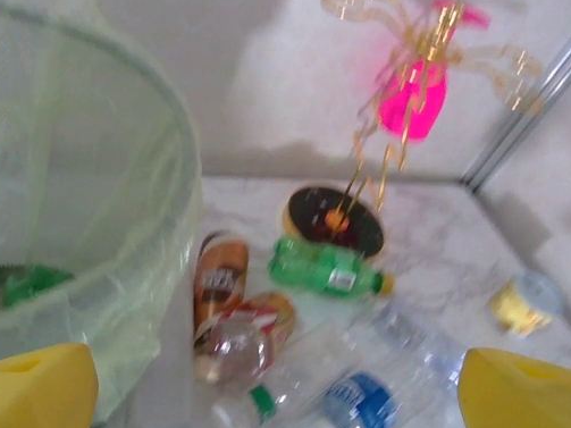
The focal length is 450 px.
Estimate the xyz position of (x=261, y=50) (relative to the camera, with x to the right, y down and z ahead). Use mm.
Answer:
(-31, -206, 568)

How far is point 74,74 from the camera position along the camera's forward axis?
0.308m

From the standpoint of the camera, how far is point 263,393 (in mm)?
407

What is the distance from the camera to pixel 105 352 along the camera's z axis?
181mm

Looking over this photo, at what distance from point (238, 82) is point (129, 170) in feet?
1.027

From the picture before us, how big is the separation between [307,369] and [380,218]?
1.149ft

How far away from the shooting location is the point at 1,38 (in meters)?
0.297

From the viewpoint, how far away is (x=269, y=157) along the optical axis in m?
0.713

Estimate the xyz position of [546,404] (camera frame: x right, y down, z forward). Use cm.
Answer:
(4.0, 2.9, 6.8)

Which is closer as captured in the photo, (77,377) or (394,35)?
(77,377)

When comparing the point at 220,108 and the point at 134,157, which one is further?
the point at 220,108

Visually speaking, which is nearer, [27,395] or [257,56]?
[27,395]

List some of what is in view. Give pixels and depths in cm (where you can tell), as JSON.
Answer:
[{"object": "clear bottle", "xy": [361, 403]}, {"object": "green bottle", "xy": [24, 283], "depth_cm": 41.3}]

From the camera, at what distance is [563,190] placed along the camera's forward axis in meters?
0.761

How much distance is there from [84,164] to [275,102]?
34.3 cm

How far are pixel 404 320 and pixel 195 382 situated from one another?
251 millimetres

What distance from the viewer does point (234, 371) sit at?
1.373 ft

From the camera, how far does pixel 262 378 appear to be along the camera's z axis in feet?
1.374
